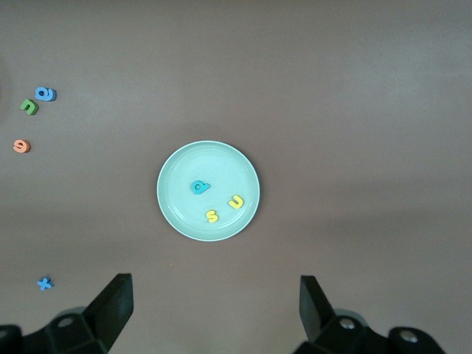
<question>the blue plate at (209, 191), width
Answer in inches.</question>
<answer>7.8 inches.</answer>
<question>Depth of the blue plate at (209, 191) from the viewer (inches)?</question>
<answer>22.4 inches.</answer>
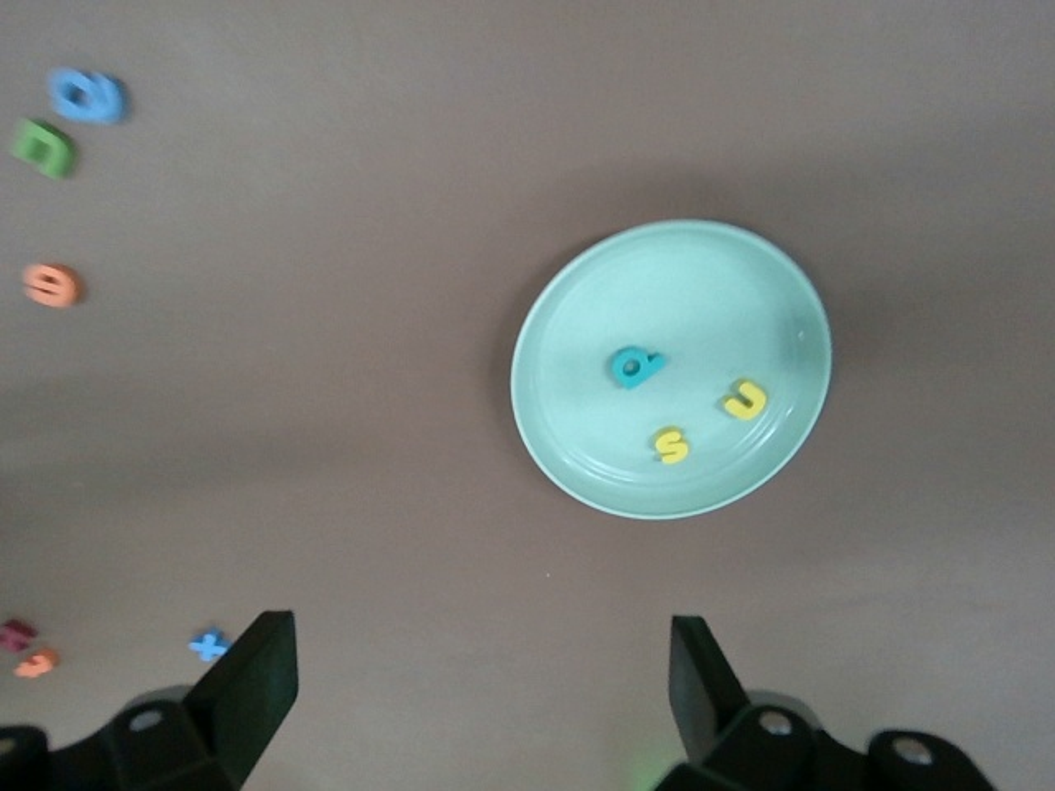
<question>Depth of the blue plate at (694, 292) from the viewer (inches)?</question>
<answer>15.4 inches.</answer>
